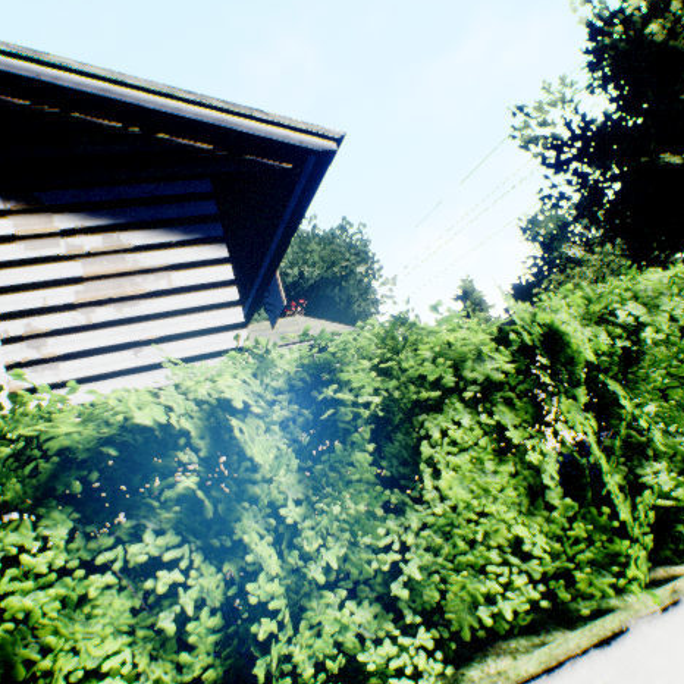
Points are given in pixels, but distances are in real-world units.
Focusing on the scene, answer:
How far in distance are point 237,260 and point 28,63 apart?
11.7ft

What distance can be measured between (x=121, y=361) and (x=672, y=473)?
4.50 meters

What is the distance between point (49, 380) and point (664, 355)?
16.1 ft

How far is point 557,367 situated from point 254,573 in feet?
8.42

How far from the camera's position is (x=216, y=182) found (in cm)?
500

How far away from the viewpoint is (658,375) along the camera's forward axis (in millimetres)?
3871

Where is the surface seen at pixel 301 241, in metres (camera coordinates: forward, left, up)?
(29.02, 2.56, 6.17)

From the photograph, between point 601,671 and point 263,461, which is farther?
point 601,671

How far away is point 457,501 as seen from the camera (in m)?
2.87

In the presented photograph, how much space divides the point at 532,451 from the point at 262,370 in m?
2.04

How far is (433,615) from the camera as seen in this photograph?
296 cm

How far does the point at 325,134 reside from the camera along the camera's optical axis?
4.71m

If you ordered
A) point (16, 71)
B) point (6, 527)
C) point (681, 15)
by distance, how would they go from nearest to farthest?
point (6, 527) < point (16, 71) < point (681, 15)

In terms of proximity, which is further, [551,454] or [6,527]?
[551,454]

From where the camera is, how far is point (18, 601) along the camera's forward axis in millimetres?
1975

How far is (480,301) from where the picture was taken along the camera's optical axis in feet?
207

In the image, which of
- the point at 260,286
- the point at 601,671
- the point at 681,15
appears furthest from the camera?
the point at 260,286

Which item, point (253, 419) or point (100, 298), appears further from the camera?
point (100, 298)

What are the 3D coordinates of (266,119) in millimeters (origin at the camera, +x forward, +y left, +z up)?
(4538, 738, 2129)

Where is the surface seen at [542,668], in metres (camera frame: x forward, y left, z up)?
(2.70, -1.14, -1.87)

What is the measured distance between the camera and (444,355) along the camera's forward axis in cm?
332

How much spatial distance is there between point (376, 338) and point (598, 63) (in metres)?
5.41

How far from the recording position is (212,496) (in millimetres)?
2473
